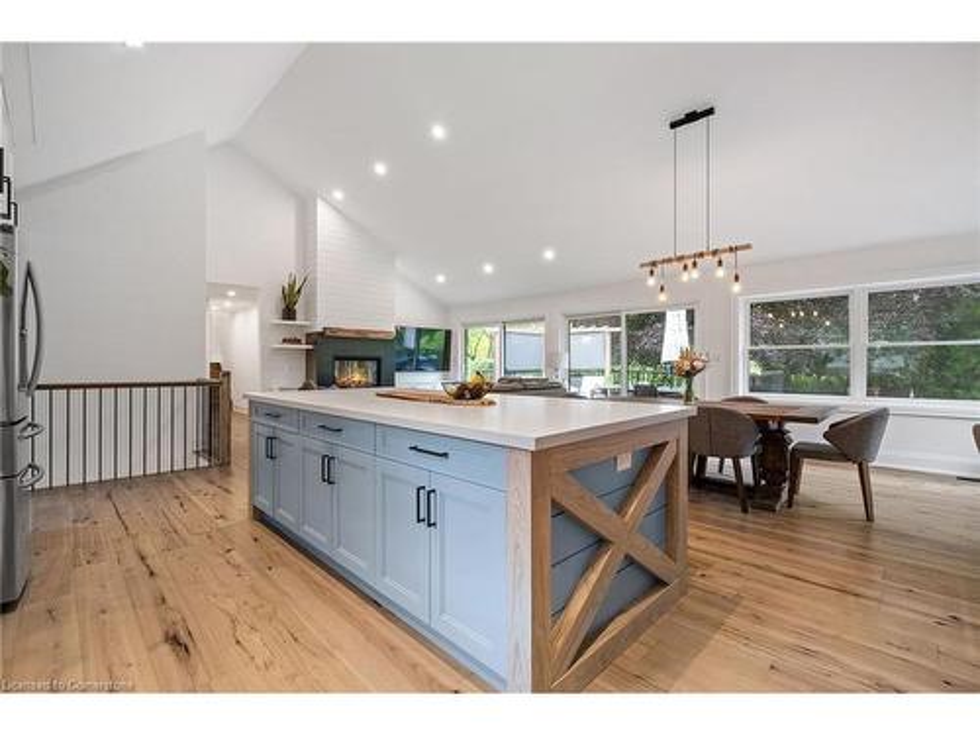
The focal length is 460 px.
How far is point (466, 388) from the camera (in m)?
2.41
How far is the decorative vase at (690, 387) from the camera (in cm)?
394.1
